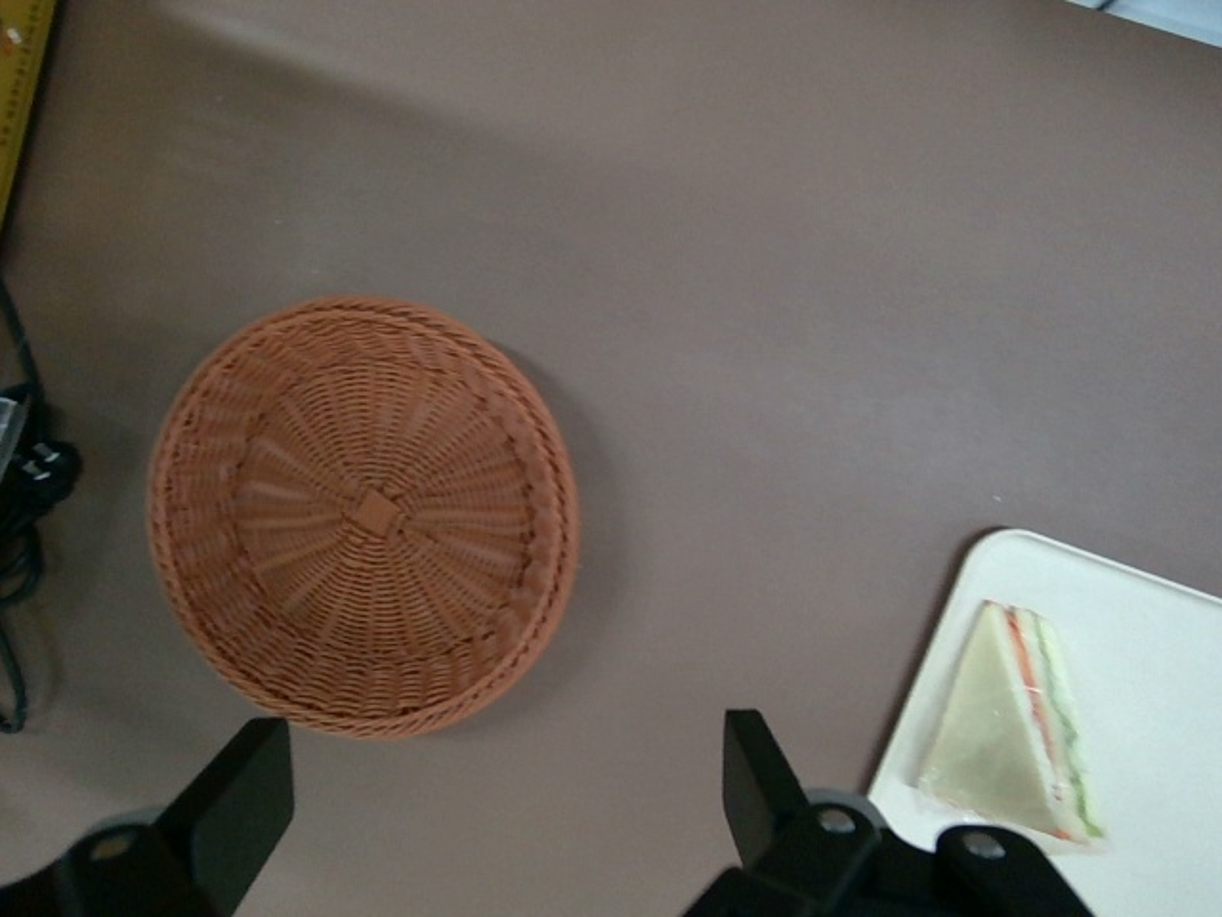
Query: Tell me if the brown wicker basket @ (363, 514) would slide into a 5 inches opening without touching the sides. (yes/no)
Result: No.
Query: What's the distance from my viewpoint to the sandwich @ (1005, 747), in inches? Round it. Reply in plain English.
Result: The sandwich @ (1005, 747) sits about 20 inches away.
